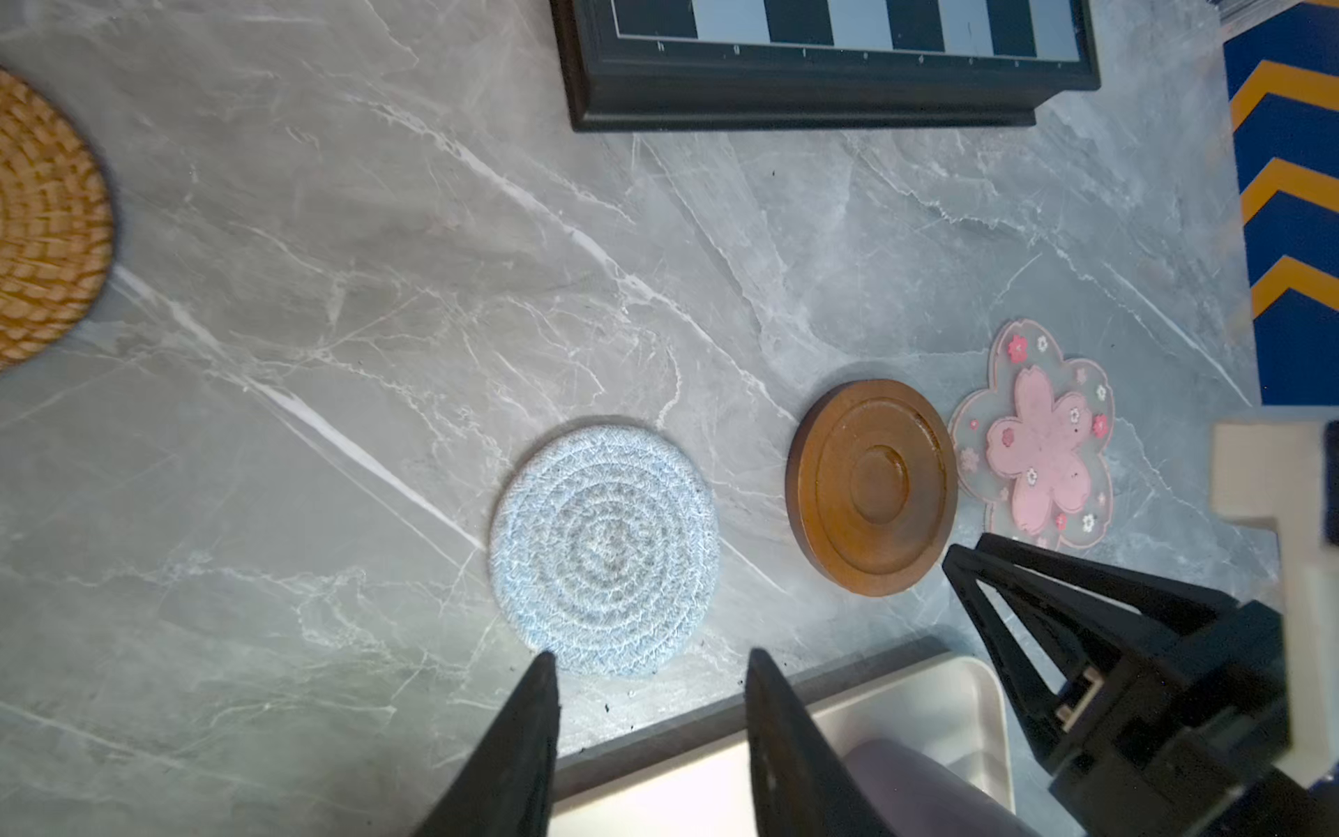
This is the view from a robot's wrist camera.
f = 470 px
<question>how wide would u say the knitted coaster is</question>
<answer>About 105 millimetres</answer>
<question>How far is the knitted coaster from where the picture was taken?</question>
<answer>About 211 millimetres</answer>
